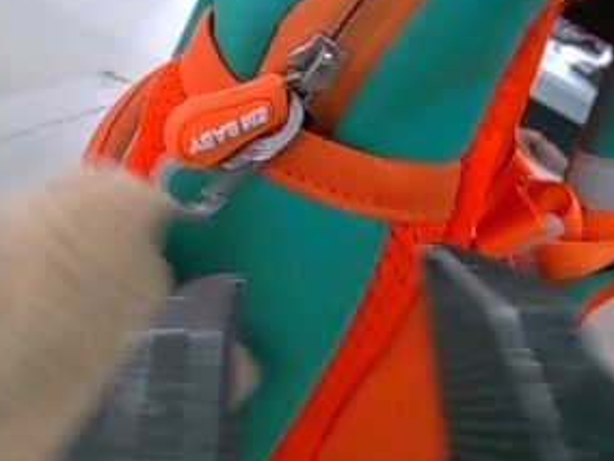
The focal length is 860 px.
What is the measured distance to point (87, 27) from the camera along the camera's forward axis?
52.1cm

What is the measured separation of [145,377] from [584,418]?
36mm

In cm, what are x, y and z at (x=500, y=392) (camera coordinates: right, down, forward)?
(1.6, 1.4, 7.3)

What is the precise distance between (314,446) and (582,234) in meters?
0.114

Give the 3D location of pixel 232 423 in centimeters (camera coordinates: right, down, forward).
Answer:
(-0.6, 1.6, 6.8)

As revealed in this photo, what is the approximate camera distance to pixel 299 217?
0.178 m

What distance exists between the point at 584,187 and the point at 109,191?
0.168m

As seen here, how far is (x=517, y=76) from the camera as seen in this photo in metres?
0.189

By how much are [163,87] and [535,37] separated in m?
0.085

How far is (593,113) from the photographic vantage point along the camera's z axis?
0.271m

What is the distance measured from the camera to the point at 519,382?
2.78 inches

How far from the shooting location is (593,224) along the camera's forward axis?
27.0cm

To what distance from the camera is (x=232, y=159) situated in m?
0.171

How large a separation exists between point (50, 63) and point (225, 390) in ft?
1.340

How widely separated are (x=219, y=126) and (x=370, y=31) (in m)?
0.035

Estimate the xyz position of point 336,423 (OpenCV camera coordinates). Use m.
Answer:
(0.007, 0.048, 0.211)

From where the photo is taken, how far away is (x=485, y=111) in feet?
0.593

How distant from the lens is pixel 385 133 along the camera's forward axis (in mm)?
174
